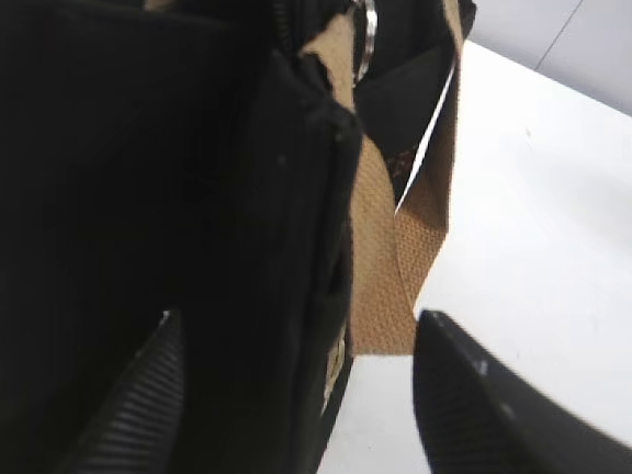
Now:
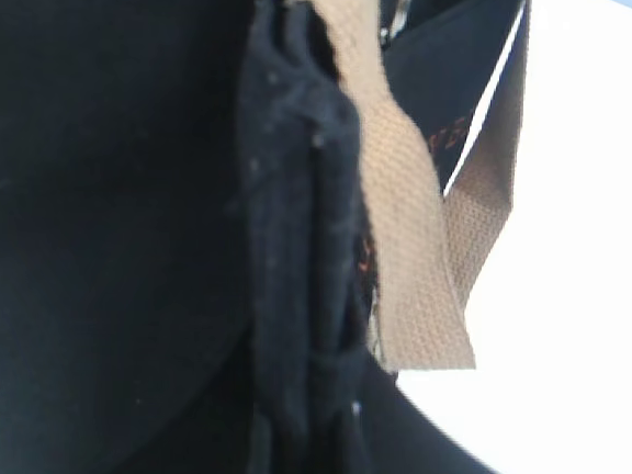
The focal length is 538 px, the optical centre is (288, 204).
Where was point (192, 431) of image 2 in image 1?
on the gripper
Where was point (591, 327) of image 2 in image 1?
[515, 357]
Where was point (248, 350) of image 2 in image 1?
on the gripper
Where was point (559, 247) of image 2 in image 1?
[488, 287]
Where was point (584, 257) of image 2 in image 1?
[510, 297]
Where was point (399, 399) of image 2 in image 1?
on the gripper
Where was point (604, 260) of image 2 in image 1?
[526, 300]
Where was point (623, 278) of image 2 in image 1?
[542, 316]
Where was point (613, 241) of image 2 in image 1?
[535, 285]
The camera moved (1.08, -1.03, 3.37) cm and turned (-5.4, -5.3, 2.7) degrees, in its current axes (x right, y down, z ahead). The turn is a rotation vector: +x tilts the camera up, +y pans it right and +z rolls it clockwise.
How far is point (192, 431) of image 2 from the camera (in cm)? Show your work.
In image 1: it moves with the camera, so can't triangulate
Depth ≈ 7.2 cm
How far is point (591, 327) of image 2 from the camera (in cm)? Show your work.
In image 1: (515, 357)
Lens distortion: small
Corrected for the turn = (515, 357) rotated by (5.4, 5.3, -2.7) degrees = (577, 297)
Disparity in y = 297 − 327 = -30 px
Pixels from centre = 297 − 204 = 93 px
Depth = (focal length × move down − pixels from centre × move ahead) / disparity = (538 × (-1.03) − 93 × 3.37) / (-30) = (-554.14 − 313.41) / (-30) = -867.55 / (-30) = 28.9 cm
